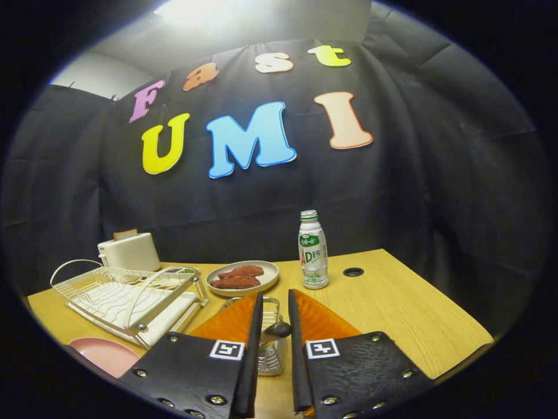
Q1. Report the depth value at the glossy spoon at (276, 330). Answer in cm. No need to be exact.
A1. 9 centimetres

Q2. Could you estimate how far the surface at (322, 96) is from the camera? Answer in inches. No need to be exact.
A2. 25 inches

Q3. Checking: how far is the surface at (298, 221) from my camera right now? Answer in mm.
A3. 664 millimetres

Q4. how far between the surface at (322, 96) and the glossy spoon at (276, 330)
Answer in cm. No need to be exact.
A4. 83 centimetres

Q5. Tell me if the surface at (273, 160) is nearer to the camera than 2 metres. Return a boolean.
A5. true

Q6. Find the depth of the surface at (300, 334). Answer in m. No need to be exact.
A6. 0.08 metres

